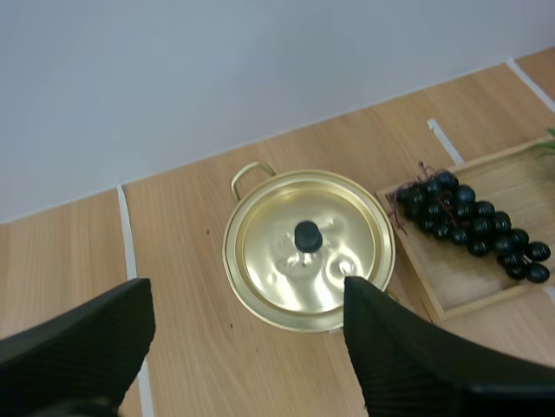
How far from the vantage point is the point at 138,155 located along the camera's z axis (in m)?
0.442

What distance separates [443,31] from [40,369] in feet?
1.653

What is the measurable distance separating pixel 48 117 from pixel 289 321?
1.062ft

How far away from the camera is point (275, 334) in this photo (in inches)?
14.52

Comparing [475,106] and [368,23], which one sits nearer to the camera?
[368,23]

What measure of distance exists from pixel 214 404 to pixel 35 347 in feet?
1.073

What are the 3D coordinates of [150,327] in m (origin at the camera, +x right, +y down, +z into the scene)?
(-0.045, 0.041, 0.114)

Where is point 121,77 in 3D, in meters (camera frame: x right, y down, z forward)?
(-0.163, -0.131, 0.338)

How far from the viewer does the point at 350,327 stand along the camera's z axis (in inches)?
4.27

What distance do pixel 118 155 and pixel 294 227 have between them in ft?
0.835

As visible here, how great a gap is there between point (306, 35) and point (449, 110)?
248 millimetres

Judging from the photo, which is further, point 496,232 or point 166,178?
point 166,178

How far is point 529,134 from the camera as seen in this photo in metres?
0.449

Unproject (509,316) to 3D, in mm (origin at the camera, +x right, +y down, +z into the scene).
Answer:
(238, 115, 352)

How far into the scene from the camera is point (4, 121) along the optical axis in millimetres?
339

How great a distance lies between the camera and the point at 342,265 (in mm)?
321

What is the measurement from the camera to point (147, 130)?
409mm

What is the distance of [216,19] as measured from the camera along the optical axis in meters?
0.317

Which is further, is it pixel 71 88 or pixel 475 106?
pixel 475 106

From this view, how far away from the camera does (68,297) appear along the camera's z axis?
1.348 ft

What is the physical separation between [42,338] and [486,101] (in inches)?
22.30
